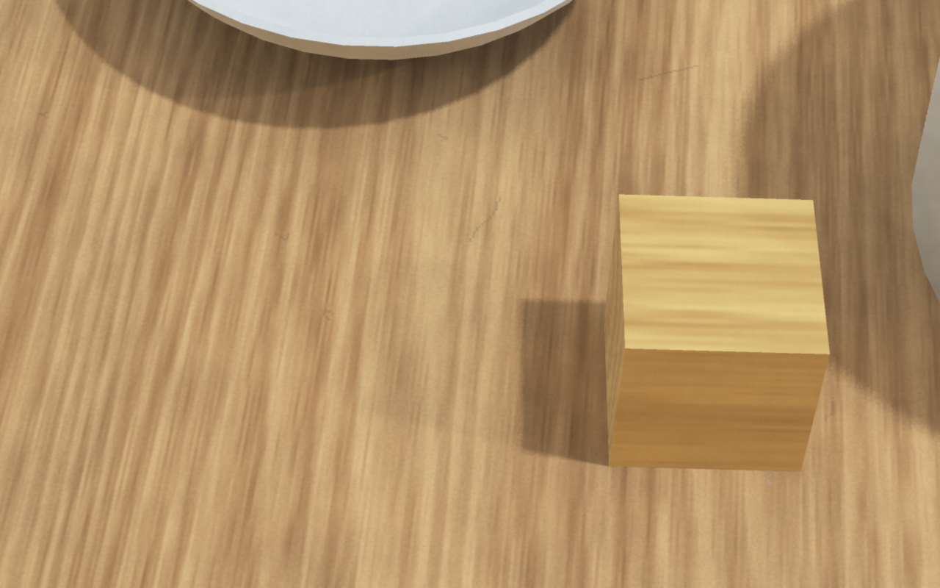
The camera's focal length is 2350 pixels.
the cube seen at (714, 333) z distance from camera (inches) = 20.1
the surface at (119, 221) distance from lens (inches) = 23.0
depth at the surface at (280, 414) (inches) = 21.6
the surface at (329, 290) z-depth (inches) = 22.5
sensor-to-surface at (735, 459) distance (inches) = 21.2
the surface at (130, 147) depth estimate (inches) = 23.6
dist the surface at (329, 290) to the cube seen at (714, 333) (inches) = 4.2
